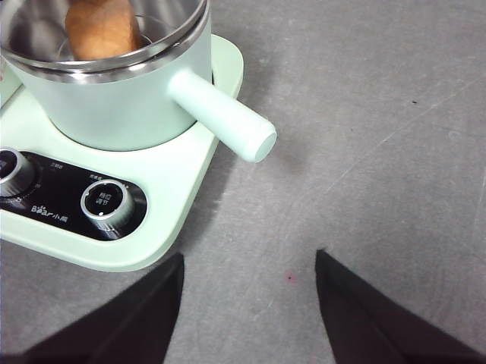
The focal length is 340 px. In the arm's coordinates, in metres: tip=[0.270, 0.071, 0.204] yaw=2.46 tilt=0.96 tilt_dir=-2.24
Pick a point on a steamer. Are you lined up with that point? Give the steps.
Steamer: at (114, 99)
Where the gripper would land if lowered vertically: (251, 345)
Offset right in the picture ≈ -0.095 m
Offset up in the picture ≈ 0.135 m
Picture right, in the arm's axes = (cos(yaw), sin(yaw)) = (cos(2.46), sin(2.46)) = (-0.777, 0.630)
Picture up, in the arm's axes = (-sin(yaw), cos(yaw)) = (-0.630, -0.777)
Move = offset right * picture right + offset up * picture up = -0.095 * (-0.777, 0.630) + 0.135 * (-0.630, -0.777) = (-0.011, -0.165) m
Target = tip + move = (0.270, 0.071) + (-0.011, -0.165) = (0.259, -0.094) m
Length of the move = sqrt((-0.011)^2 + (-0.165)^2) = 0.165 m
Lined up (within 0.02 m)? 0.165 >= 0.02, so no
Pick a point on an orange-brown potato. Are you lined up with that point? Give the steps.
Orange-brown potato: at (102, 26)
Where the gripper would land if lowered vertically: (251, 345)
Offset right in the picture ≈ -0.105 m
Offset up in the picture ≈ 0.180 m
Picture right, in the arm's axes = (cos(yaw), sin(yaw)) = (cos(2.46), sin(2.46)) = (-0.777, 0.630)
Picture up, in the arm's axes = (-sin(yaw), cos(yaw)) = (-0.630, -0.777)
Move = offset right * picture right + offset up * picture up = -0.105 * (-0.777, 0.630) + 0.180 * (-0.630, -0.777) = (-0.032, -0.206) m
Target = tip + move = (0.270, 0.071) + (-0.032, -0.206) = (0.238, -0.135) m
Length of the move = sqrt((-0.032)^2 + (-0.206)^2) = 0.208 m
Lined up (within 0.02 m)? 0.208 >= 0.02, so no
